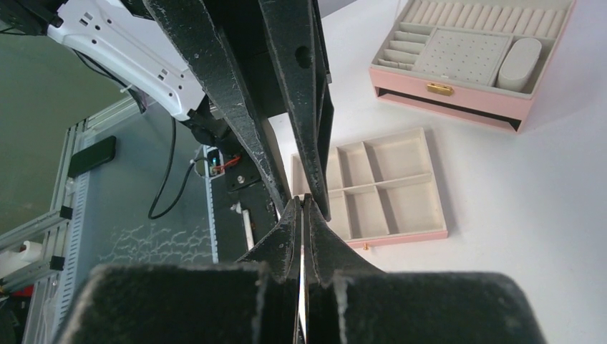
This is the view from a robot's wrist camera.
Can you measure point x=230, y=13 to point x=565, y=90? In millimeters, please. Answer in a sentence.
Point x=565, y=90 lies at a distance from point x=230, y=13 of about 520 mm.

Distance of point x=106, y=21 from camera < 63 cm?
yep

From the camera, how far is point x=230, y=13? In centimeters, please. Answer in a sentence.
Point x=230, y=13 has a depth from the camera of 12.7 cm.

